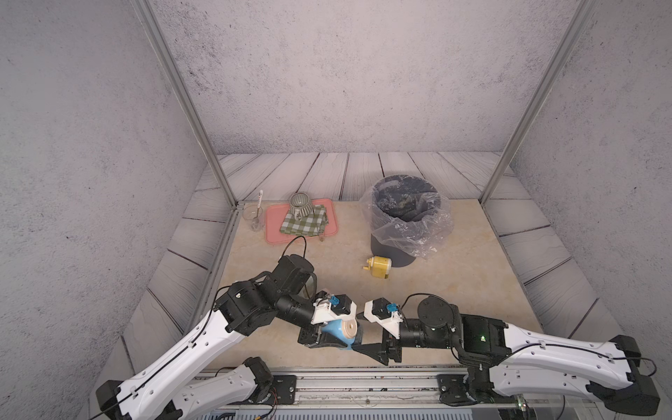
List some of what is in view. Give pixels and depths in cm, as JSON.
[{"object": "dark grey trash bin", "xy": [404, 208], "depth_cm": 97.4}, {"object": "clear plastic bin liner", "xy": [406, 210], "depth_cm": 99.1}, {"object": "ribbed grey cup", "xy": [301, 207], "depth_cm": 111.2}, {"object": "aluminium mounting rail", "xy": [280, 389], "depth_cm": 74.2}, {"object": "green checkered cloth", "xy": [315, 223], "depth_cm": 113.2}, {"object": "clear glass with stick", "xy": [254, 213], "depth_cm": 112.6}]
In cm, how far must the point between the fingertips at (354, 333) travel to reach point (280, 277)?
23.1
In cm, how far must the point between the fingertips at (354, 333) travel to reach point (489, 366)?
26.7
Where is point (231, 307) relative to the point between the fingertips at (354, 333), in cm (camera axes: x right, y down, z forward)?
-21.4, -10.7, -15.0
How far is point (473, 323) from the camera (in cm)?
50.6
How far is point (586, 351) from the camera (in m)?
0.447
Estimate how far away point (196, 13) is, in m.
0.736
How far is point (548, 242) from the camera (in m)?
0.881
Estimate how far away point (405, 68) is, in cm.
84.3
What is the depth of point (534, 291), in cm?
94.8
